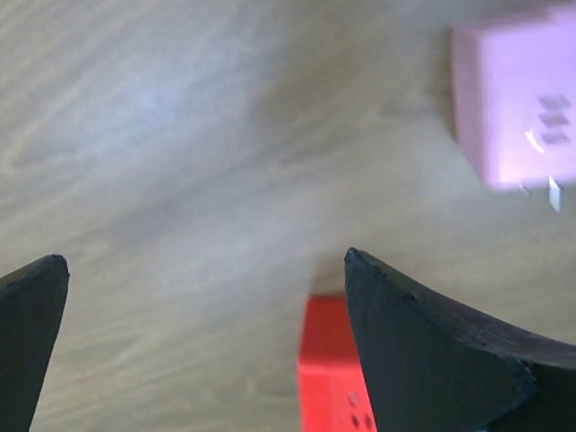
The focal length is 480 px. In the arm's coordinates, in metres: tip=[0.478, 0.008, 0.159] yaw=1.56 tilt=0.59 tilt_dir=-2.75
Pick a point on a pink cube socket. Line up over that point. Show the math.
Pink cube socket: at (530, 72)
Where the gripper would land: (270, 160)
Gap right in the picture ~ 0.101 m
Gap up in the picture ~ 0.053 m
Picture right, in the arm's axes = (cos(yaw), sin(yaw)) = (cos(1.56), sin(1.56)) = (0.011, 1.000)
Picture up, in the arm's axes = (-sin(yaw), cos(yaw)) = (-1.000, 0.011)
Move = gap right * picture right + gap up * picture up = 0.101 * (0.011, 1.000) + 0.053 * (-1.000, 0.011) = (-0.052, 0.102) m
Goal = tip + move = (0.478, 0.008) + (-0.052, 0.102) = (0.426, 0.110) m
Length of the move = sqrt((-0.052)**2 + 0.102**2) = 0.114 m
Lined up before the move (within 0.02 m)? 0.114 >= 0.02, so no
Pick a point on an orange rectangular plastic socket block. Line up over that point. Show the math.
Orange rectangular plastic socket block: at (336, 413)
Where the gripper would land: (270, 160)
Gap right in the picture ~ 0.045 m
Gap up in the picture ~ -0.118 m
Picture right, in the arm's axes = (cos(yaw), sin(yaw)) = (cos(1.56), sin(1.56)) = (0.011, 1.000)
Picture up, in the arm's axes = (-sin(yaw), cos(yaw)) = (-1.000, 0.011)
Move = gap right * picture right + gap up * picture up = 0.045 * (0.011, 1.000) + (-0.118) * (-1.000, 0.011) = (0.118, 0.044) m
Goal = tip + move = (0.478, 0.008) + (0.118, 0.044) = (0.596, 0.052) m
Length of the move = sqrt(0.118**2 + 0.044**2) = 0.126 m
Lined up before the move (within 0.02 m)? 0.126 >= 0.02, so no
